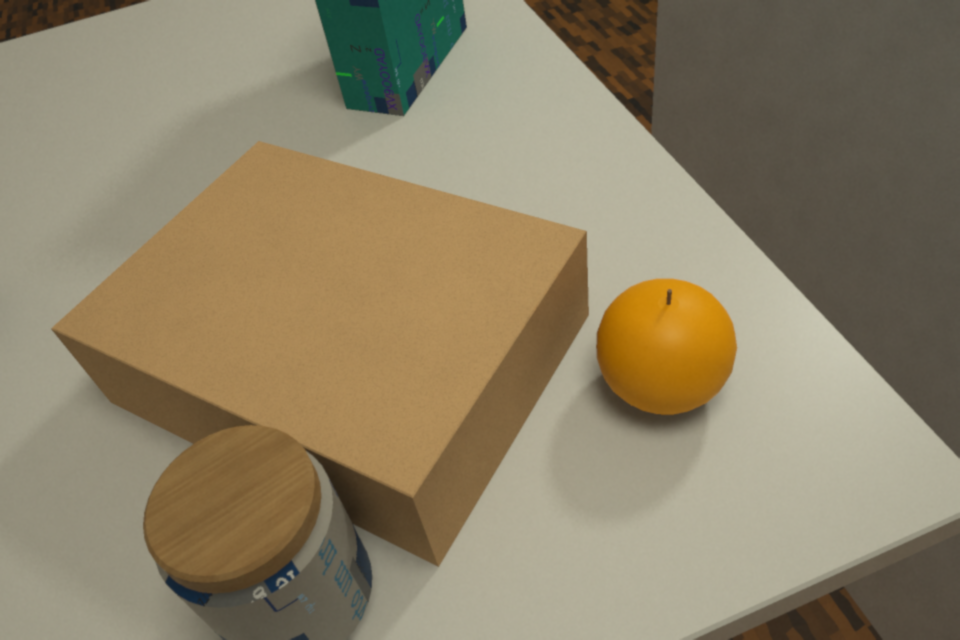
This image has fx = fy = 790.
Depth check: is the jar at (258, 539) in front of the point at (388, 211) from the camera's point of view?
yes
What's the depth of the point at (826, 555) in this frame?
40.1 cm
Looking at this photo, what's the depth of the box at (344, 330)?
43.7 cm
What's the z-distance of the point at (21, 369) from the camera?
55.6 cm
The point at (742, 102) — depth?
107.6 cm
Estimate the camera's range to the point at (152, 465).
48.8 cm
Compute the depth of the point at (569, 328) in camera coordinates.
49.6 cm
